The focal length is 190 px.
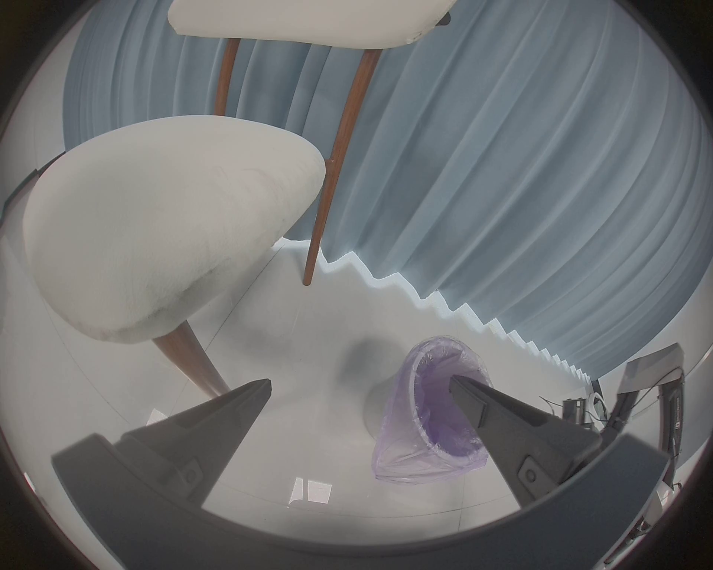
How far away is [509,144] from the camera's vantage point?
36.0 centimetres

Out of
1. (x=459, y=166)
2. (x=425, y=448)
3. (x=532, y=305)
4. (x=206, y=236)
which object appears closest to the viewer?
(x=206, y=236)

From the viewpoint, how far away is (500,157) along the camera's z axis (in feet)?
1.289

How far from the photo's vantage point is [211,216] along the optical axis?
80mm

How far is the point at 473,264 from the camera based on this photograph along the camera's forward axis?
65.3 cm

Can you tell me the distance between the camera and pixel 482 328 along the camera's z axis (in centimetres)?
82.2

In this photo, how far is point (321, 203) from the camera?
403 millimetres

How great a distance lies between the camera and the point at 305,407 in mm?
396

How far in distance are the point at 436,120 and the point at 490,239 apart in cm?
42.5

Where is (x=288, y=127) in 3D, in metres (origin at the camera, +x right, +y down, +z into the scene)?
(-0.184, -0.428, 0.412)

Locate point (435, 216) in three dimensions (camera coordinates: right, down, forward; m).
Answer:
(0.253, -0.224, 0.578)

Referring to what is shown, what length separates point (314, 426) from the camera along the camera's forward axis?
1.226ft

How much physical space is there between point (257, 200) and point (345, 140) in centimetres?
29.7

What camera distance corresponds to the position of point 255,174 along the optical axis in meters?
0.113

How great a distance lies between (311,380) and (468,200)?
0.675 metres

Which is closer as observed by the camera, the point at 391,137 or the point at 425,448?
the point at 425,448

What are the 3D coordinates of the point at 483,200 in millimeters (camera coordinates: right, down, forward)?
(371, -250, 473)

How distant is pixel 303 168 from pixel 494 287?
0.852 meters

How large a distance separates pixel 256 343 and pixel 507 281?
91.5 centimetres

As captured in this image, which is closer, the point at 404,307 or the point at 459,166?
the point at 459,166

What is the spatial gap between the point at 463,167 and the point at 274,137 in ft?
1.608

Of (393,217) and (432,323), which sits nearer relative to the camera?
(393,217)

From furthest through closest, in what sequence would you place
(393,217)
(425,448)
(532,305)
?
(532,305) → (393,217) → (425,448)
